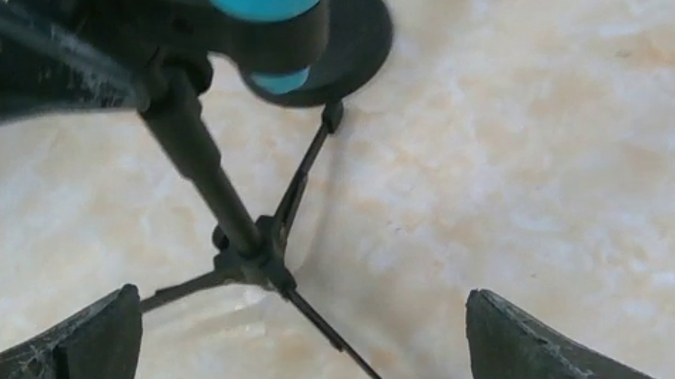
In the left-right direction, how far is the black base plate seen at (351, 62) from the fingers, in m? 0.025m to the right
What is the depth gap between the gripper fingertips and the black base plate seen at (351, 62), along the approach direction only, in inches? about 9.7in
